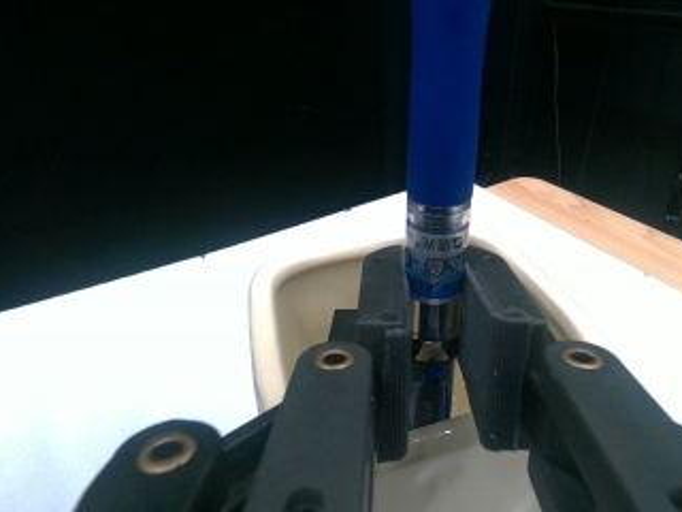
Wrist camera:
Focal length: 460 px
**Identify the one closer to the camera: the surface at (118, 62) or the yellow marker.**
no yellow marker visible

